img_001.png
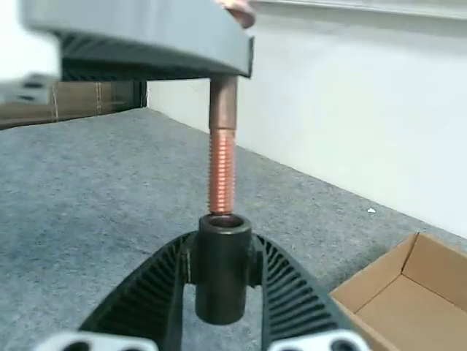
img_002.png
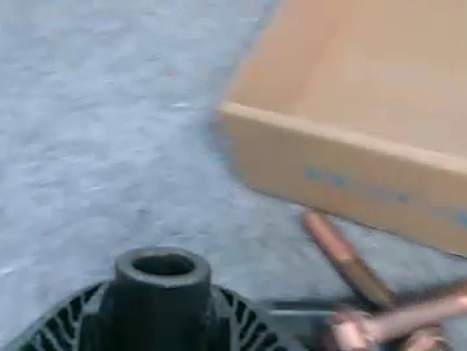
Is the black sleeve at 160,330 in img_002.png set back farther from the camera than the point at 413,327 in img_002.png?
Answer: No
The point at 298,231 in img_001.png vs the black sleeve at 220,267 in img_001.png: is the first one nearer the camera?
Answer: No
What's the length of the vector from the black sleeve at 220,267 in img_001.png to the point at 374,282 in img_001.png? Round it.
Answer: Around 0.22 metres, point to point.
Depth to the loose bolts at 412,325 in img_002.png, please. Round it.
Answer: 0.19 metres or so.
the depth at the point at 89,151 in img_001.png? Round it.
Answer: Close to 0.53 metres.
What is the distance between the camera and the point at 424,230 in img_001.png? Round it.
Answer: Roughly 0.42 metres.
